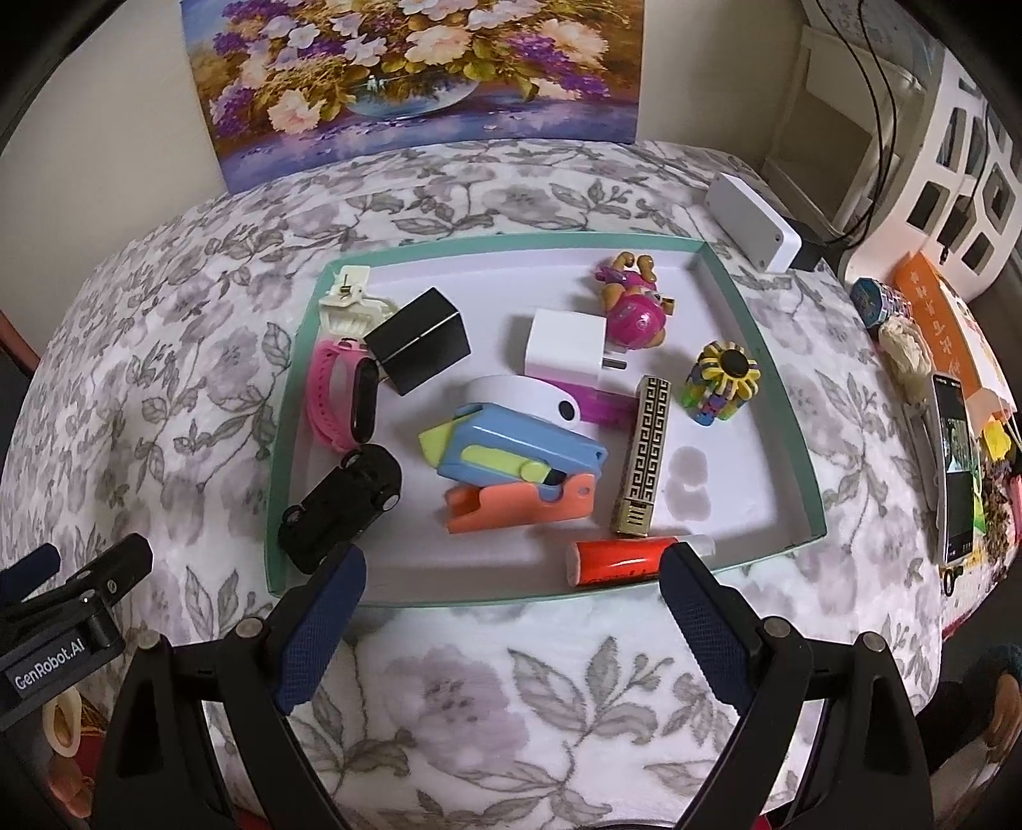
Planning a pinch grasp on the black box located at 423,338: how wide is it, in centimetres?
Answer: The black box located at 423,338: about 5.0 cm.
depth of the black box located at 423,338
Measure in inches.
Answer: I'd estimate 7.9 in.
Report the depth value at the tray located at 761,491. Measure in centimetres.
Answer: 19.7 cm from the camera.
